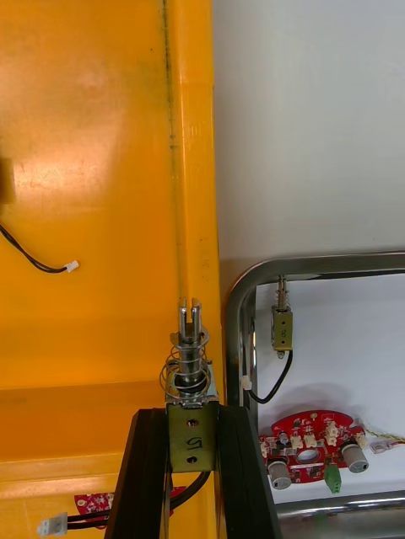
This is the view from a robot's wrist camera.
The real-world width of the green connector is close to 1.3 cm.
The photo places the green connector at a depth of 27.9 cm.
The distance from the green connector at pixel (332, 476) to the circuit board at pixel (305, 446) is 4.4 cm.
From the viewpoint of this photo, the circuit board is 26.7 cm away.
